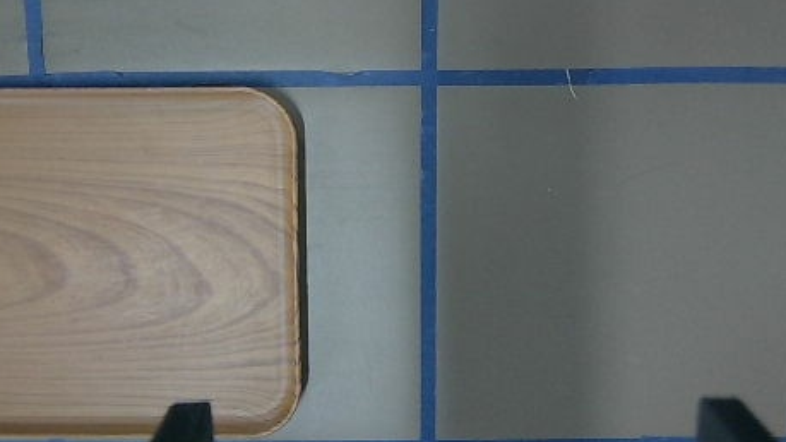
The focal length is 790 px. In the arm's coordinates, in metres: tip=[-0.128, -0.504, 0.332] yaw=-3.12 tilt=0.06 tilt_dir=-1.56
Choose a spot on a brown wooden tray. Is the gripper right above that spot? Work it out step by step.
Brown wooden tray: at (59, 254)
Where the gripper would land: (412, 195)
Error right in the picture ~ -0.224 m
Error up in the picture ~ -0.034 m
Picture right, in the arm's axes = (cos(yaw), sin(yaw)) = (cos(-3.12), sin(-3.12)) = (-1.000, -0.022)
Picture up, in the arm's axes = (-sin(yaw), cos(yaw)) = (0.022, -1.000)
Move = error right * picture right + error up * picture up = -0.224 * (-1.000, -0.022) + (-0.034) * (0.022, -1.000) = (0.223, 0.039) m
New position = tip + move = (-0.128, -0.504) + (0.223, 0.039) = (0.095, -0.465) m
Distance to move = sqrt(0.223**2 + 0.039**2) = 0.226 m
Lined up (within 0.02 m)? 0.226 >= 0.02, so no
